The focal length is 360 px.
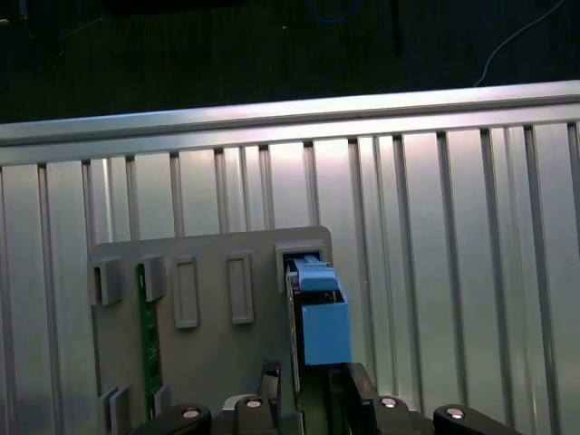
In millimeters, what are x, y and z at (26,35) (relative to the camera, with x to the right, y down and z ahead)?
(-850, -600, 1144)

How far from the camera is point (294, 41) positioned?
3.737 feet

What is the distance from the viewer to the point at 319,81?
1.13m

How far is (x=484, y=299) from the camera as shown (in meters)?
0.31

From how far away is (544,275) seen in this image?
0.32 meters

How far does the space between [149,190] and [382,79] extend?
1.01m

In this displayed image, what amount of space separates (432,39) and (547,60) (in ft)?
1.23

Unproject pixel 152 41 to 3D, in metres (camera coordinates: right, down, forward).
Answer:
(-0.445, -0.584, 1.148)

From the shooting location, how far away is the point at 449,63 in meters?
1.13

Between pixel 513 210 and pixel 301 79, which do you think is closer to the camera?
pixel 513 210

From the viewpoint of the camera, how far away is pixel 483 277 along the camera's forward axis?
31.5 cm

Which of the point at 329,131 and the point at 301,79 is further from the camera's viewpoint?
the point at 301,79

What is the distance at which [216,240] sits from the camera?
12.04 inches

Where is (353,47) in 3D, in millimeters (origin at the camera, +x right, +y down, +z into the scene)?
(202, -556, 1135)

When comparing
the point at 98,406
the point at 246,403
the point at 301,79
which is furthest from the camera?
the point at 301,79

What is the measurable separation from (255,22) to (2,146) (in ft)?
3.35

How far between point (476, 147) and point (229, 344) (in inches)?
10.86

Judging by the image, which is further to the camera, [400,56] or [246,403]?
[400,56]

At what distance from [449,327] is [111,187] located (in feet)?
1.05

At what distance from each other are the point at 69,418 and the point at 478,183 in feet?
1.36

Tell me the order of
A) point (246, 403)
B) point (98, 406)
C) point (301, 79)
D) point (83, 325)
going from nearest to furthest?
point (246, 403), point (98, 406), point (83, 325), point (301, 79)

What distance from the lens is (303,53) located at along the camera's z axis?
1.14 meters

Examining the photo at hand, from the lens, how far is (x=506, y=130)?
31.9cm
